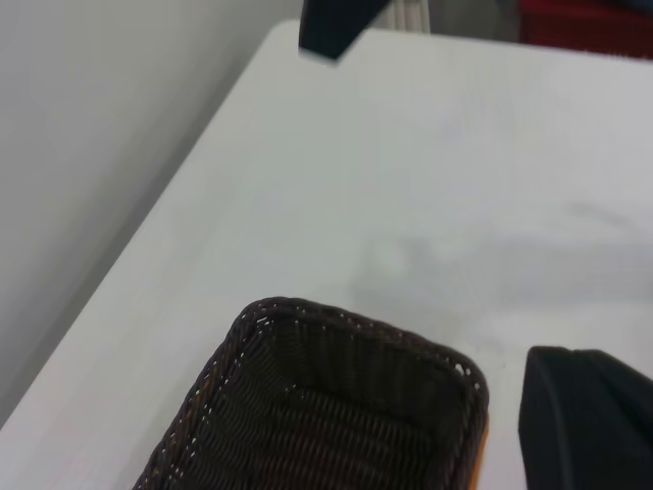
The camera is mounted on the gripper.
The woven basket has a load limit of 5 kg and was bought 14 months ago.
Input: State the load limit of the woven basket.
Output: The woven basket's load limit is 5 kg.
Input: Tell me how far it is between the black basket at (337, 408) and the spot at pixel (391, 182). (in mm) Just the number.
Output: 303
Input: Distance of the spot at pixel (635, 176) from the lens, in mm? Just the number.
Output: 712
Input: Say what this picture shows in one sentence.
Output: A dark, woven basket that looks empty sits on a white surface, with dark gripper parts at the edges of the view.
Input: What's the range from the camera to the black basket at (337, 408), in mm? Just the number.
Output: 574
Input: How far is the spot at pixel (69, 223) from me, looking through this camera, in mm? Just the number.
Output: 782
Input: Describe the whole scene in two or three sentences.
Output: A dark brown or black woven basket with a braided rim sits on a plain white surface, partly cut off at the bottom of the photo. Dark shapes that look like parts of the gripper enter from the top and the lower right. A grey area runs along the left side, and something red is blurred in the top right corner.
